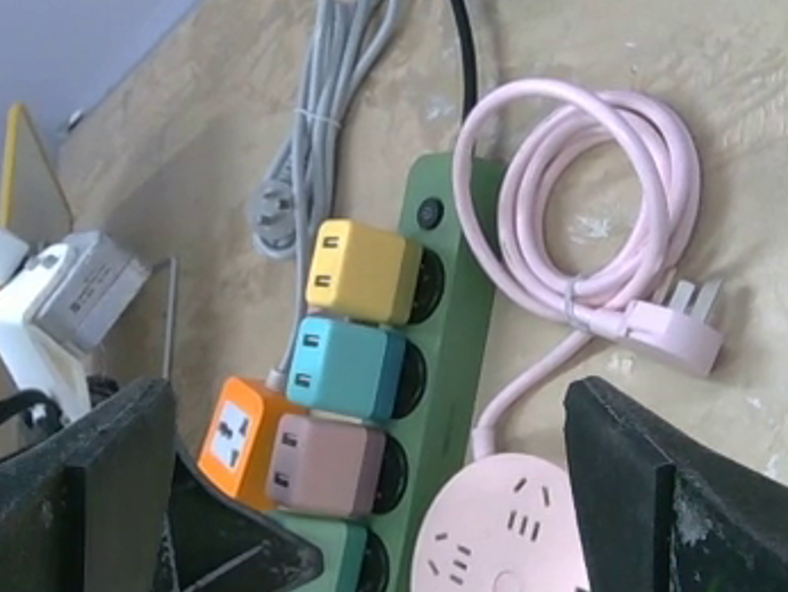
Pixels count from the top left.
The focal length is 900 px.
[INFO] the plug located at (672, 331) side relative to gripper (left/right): Right.
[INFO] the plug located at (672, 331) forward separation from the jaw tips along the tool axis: 11 cm.
